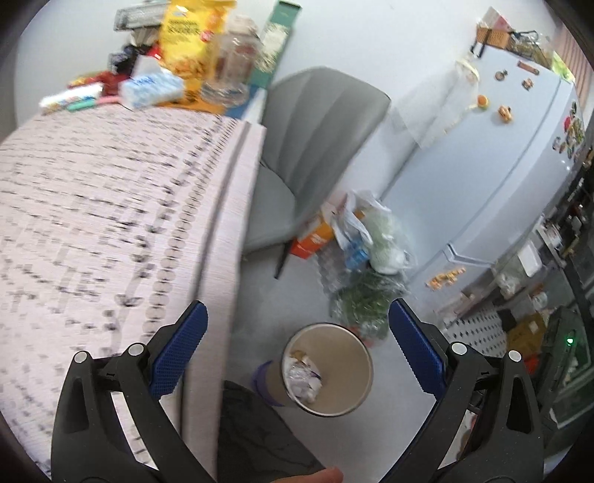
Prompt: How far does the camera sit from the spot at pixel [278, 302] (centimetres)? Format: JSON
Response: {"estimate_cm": 101.1}

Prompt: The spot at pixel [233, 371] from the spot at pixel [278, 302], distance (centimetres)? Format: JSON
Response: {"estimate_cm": 37.8}

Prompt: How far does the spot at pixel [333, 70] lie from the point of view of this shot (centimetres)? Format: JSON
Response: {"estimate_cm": 67.0}

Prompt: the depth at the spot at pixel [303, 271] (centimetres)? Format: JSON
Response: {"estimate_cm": 117.9}

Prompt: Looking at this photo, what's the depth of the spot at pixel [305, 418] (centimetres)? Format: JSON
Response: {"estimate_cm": 70.7}

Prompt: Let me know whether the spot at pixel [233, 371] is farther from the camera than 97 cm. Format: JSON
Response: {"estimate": false}

